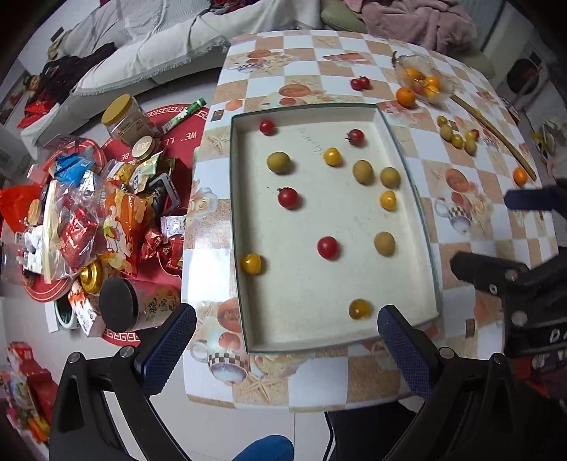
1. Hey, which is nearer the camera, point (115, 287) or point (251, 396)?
point (251, 396)
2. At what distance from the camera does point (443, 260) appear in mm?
229
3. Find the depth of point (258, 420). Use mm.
694
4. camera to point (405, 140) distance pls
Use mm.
269
